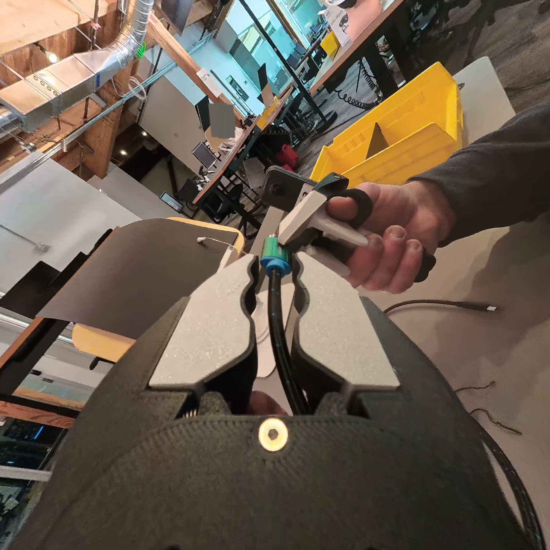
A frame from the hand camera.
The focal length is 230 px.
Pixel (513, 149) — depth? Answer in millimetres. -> 219 mm
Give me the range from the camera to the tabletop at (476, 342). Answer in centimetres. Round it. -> 25 cm
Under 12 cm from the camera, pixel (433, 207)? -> no
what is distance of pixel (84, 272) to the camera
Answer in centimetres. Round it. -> 56 cm
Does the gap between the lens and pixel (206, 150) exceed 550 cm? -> no
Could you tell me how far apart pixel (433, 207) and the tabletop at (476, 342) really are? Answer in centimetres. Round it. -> 16 cm
